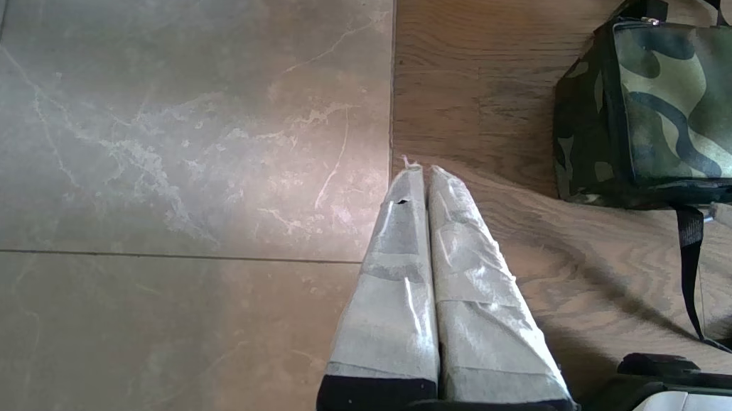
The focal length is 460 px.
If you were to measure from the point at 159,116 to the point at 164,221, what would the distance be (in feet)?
0.54

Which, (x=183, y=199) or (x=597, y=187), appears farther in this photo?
(x=183, y=199)

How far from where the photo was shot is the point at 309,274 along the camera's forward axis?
0.65 metres

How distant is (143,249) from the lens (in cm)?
66.6

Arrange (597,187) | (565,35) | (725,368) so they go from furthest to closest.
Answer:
(565,35)
(725,368)
(597,187)

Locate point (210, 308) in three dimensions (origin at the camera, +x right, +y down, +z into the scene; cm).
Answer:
(-21.6, 14.4, 64.7)

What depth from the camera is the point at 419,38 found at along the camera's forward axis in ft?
2.37

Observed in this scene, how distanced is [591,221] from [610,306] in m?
0.12

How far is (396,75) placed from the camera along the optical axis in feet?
2.34

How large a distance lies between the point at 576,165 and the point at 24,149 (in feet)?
2.64

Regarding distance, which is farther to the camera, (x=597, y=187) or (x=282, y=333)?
(x=282, y=333)

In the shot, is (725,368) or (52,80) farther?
(52,80)

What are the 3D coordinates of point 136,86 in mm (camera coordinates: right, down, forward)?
(-353, -185, 716)

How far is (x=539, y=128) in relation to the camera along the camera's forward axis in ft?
2.26

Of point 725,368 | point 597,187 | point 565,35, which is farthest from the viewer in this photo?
point 565,35

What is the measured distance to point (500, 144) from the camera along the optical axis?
27.02 inches

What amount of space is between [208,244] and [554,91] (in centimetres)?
56.7

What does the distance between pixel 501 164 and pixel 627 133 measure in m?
0.21

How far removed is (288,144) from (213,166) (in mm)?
115

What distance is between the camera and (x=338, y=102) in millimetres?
705

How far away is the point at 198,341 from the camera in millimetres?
640

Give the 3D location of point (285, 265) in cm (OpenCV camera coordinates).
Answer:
(-11.4, 8.6, 65.4)

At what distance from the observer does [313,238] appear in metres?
0.66
